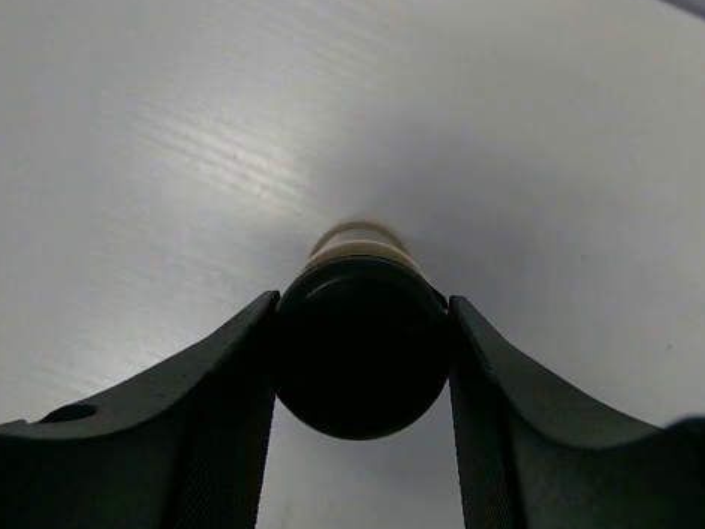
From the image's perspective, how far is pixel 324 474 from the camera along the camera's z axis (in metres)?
0.233

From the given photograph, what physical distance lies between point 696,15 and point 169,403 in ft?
0.774

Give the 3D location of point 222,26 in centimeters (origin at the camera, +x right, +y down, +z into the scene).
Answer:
(-4.7, -8.6, 21.0)

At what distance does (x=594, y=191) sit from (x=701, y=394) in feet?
0.311

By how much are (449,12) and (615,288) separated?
0.404ft

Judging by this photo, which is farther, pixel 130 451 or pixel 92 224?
pixel 92 224

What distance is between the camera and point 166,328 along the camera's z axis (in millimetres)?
224

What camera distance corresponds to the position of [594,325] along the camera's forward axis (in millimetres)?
226

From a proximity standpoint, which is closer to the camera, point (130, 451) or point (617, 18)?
point (130, 451)

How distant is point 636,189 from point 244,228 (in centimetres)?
15.0

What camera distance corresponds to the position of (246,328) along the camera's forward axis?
0.388 ft

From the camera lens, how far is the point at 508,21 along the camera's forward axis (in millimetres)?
211

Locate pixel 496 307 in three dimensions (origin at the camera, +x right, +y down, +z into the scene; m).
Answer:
(0.056, 0.017, 0.224)

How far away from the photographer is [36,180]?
21.6cm

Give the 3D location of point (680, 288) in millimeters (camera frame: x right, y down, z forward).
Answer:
(130, 10, 224)

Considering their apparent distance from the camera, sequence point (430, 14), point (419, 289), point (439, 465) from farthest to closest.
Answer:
point (439, 465)
point (430, 14)
point (419, 289)

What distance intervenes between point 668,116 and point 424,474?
6.64 inches

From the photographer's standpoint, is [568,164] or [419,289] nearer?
[419,289]

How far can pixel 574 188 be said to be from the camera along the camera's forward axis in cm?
21.8

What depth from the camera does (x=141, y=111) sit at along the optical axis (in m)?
0.213

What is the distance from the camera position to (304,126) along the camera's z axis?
0.214m

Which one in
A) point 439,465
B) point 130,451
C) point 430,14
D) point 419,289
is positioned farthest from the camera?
point 439,465
